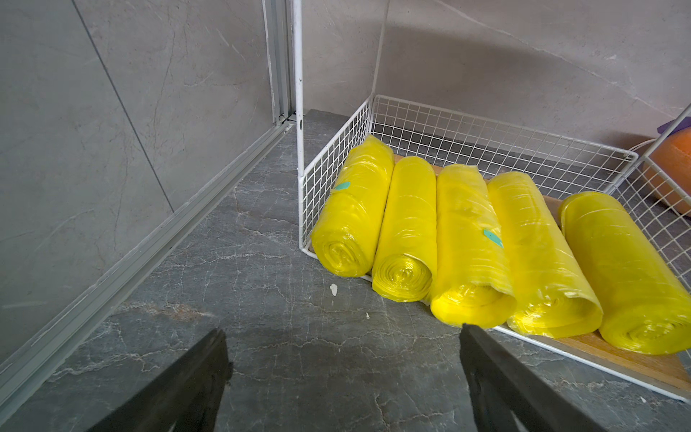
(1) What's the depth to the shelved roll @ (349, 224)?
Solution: The camera is 17.6 cm from the shelved roll @ (349, 224).
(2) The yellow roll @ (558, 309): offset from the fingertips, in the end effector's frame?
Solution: The TCP reaches the yellow roll @ (558, 309) after a tool-frame translation of 14.9 cm right, 4.8 cm down and 5.7 cm forward.
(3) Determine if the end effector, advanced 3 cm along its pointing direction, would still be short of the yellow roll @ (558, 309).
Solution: yes
